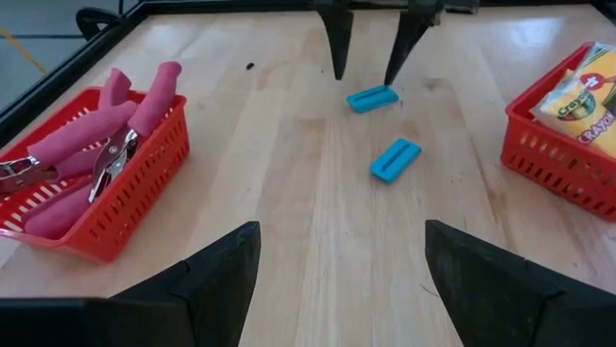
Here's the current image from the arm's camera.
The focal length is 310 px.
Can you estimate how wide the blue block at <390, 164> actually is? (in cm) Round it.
Approximately 2cm.
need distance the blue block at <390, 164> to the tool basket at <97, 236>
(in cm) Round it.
Approximately 23cm.
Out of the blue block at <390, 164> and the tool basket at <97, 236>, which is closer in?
The tool basket.
